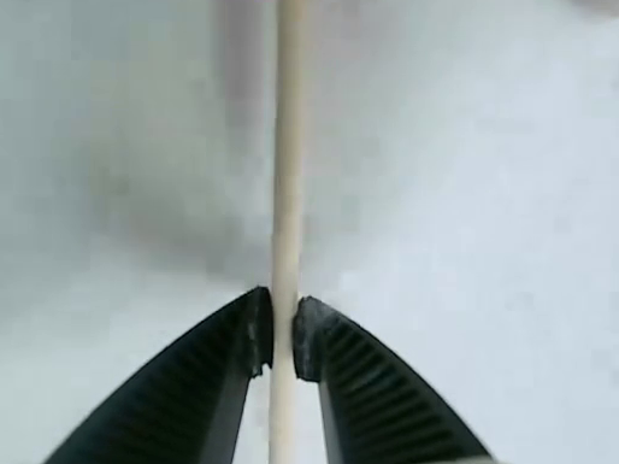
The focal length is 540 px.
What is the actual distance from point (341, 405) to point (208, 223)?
2.28 inches

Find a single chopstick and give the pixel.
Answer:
(288,145)

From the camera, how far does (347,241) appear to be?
13.9 cm

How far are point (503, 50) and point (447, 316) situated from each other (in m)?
0.07

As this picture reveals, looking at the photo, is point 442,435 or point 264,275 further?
point 264,275

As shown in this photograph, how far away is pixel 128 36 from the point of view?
11.2 centimetres

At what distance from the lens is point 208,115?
0.12 meters

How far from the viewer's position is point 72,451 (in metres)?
0.08

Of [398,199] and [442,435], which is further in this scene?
[398,199]

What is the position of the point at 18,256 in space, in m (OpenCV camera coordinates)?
(-0.068, 0.006, 0.129)

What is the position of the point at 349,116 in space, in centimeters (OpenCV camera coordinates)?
(0.9, -2.6, 12.5)

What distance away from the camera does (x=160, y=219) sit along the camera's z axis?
0.13 metres

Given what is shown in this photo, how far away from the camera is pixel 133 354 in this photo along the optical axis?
0.15 meters

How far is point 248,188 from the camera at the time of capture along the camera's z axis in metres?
0.13

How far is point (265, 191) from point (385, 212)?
0.03 m

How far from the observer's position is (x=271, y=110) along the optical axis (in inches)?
4.87

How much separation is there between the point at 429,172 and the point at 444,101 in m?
0.02
